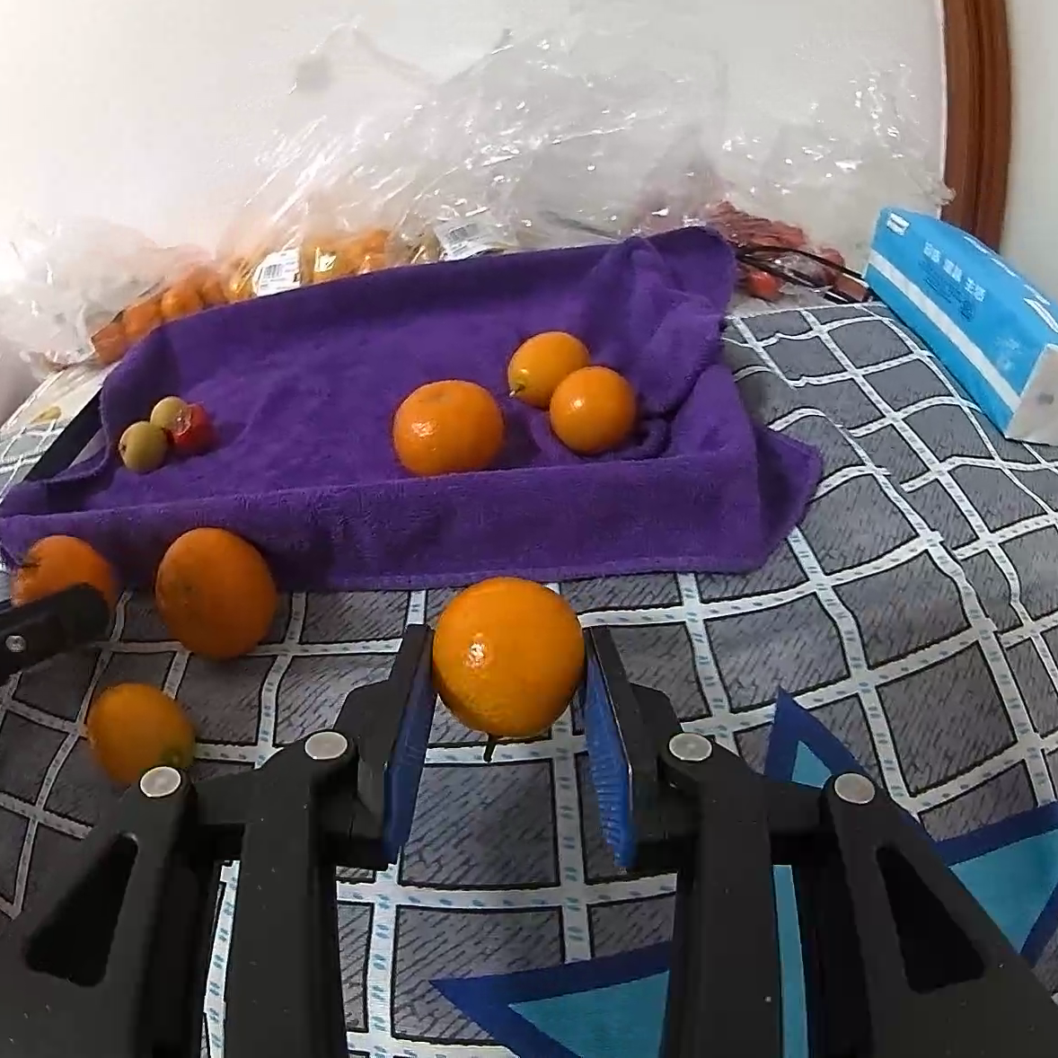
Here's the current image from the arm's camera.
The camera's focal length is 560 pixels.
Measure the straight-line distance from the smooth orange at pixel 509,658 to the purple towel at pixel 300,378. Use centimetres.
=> They're about 24.3 centimetres apart.
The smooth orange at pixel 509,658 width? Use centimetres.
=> Roughly 3.1 centimetres.
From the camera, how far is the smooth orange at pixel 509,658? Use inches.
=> Looks like 4.0 inches.
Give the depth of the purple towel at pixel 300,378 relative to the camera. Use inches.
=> Around 11.4 inches.
